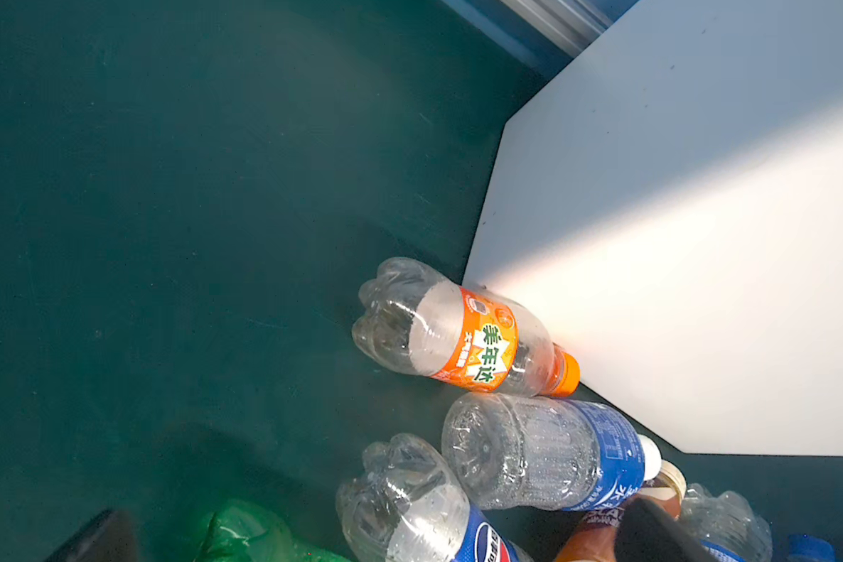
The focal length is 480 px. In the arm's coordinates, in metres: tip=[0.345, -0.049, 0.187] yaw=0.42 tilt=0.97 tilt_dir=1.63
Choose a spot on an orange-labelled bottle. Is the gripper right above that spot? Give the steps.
Orange-labelled bottle: pixel (466, 337)
Going straight down, the gripper lands at: (202, 482)
Offset right in the image ≈ 0.122 m
Offset up in the image ≈ 0.066 m
Image right, in the arm's axes = (cos(yaw), sin(yaw)) = (cos(0.42), sin(0.42)) = (0.913, 0.408)
Image up, in the arm's axes = (-sin(yaw), cos(yaw)) = (-0.408, 0.913)
Move = offset right × image right + offset up × image up = 0.122 × (0.913, 0.408) + 0.066 × (-0.408, 0.913) = (0.084, 0.110) m
Goal = tip + move = (0.345, -0.049) + (0.084, 0.110) = (0.429, 0.061) m
Length of the move = √(0.084² + 0.110²) = 0.138 m
Lined up (within 0.02 m)? 0.138 ≥ 0.02, so no
